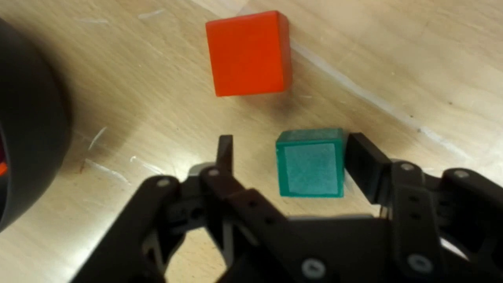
What distance is the red-orange block at (x=249, y=55) from the camera at? Report lengths in cm. Leave out the unit. -> 15.2
What width must the gripper clear to close on the pale-topped green block at (x=311, y=169)? Report lengths in cm. Leave out the unit. -> 3.6
Any idea how far the red-orange block at (x=249, y=55) is from the pale-topped green block at (x=311, y=169)? Report lengths in cm. Leave out the unit. -> 6.9
If I'm looking through this camera, how far away is the pale-topped green block at (x=311, y=169)? Report lengths in cm. Leave out the unit. -> 15.7
